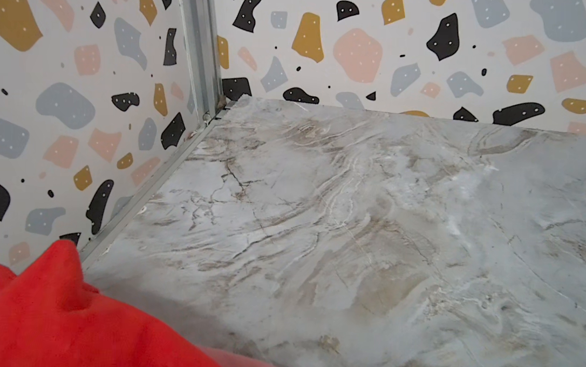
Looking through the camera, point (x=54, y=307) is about 149 mm away.
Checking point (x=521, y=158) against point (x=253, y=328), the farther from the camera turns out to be point (x=521, y=158).
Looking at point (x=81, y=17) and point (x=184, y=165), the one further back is point (x=184, y=165).
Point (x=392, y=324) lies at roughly 235 mm from the camera.
